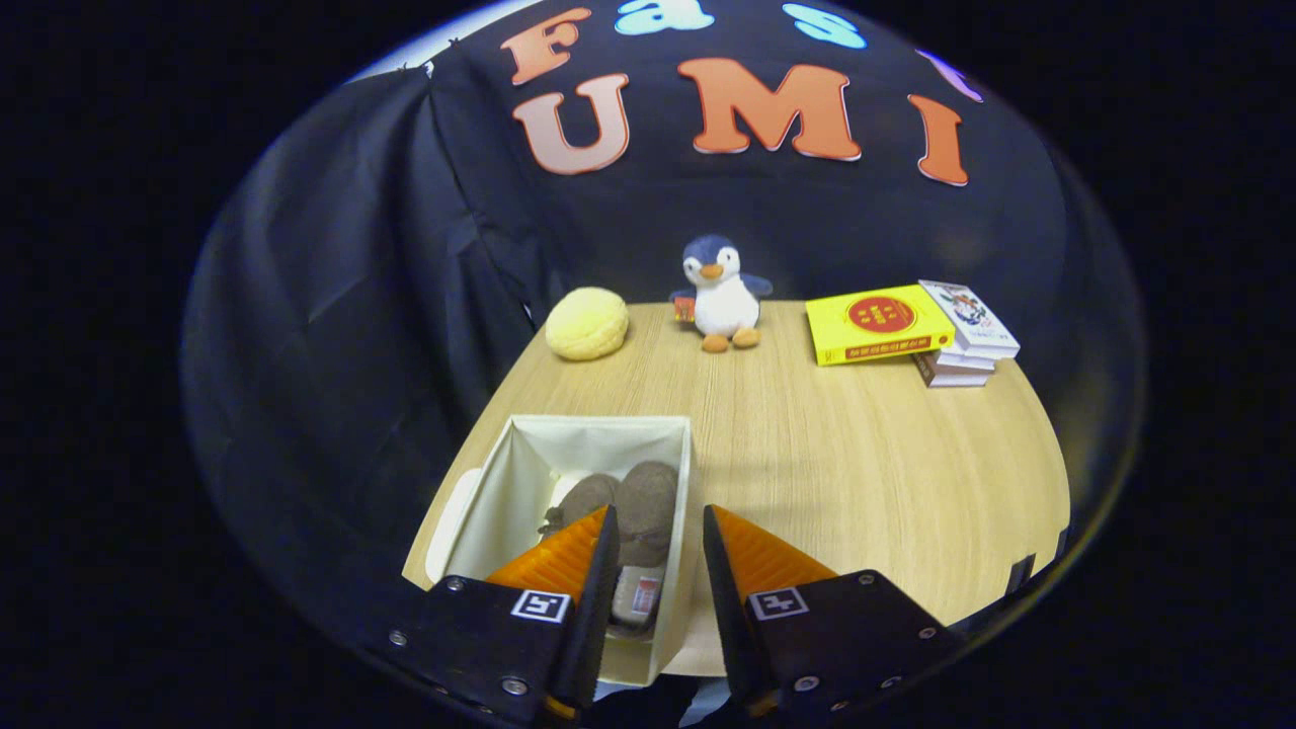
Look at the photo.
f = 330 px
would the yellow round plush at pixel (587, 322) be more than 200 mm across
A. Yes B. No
B
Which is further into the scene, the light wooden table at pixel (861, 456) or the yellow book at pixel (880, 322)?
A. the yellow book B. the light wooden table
A
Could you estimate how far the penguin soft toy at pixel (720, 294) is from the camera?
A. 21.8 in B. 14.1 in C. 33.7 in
A
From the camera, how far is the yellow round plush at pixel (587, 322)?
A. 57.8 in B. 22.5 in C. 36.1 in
B
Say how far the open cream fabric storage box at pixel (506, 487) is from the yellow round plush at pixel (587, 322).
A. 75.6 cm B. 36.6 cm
B
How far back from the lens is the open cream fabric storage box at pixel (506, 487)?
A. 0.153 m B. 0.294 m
B
